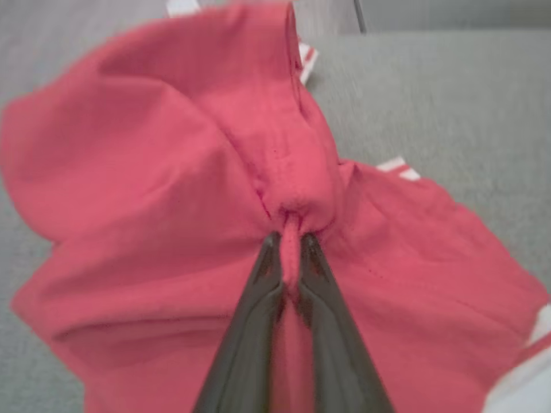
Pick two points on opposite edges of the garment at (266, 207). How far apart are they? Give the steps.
True span ≈ 19.0 cm
Opposite edges: (16, 207), (465, 207)
Span in pixels = 465 - 16 = 449 px
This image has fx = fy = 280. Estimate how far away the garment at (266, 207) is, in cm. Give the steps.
Depth = focal length * true span / span in pixels = 280 * 19.0 / 449 = 11.8 cm
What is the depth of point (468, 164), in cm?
13.4
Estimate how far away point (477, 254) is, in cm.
11.1
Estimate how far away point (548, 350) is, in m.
0.10
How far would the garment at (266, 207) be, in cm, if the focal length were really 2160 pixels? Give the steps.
Depth = focal length * true span / span in pixels = 2160 * 19.0 / 449 = 91.4 cm
